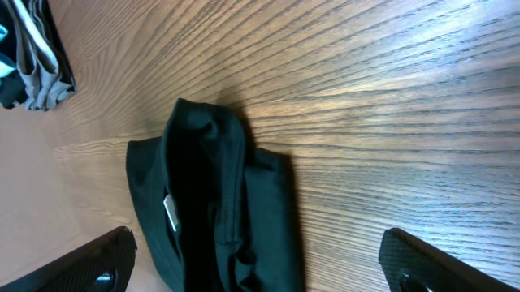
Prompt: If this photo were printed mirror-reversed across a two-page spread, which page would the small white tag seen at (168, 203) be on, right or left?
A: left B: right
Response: B

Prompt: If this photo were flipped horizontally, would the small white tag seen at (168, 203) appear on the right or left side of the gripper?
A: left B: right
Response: B

